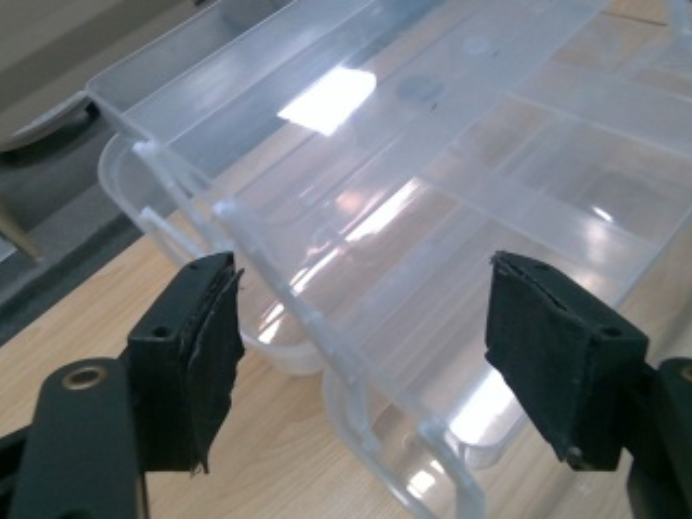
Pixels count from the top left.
the surface at x=686, y=368 camera depth: 6.9 centimetres
d(the surface at x=466, y=158, the surface at x=567, y=347): 35.2 centimetres
the surface at x=597, y=487 z distance from camera: 25.8 centimetres
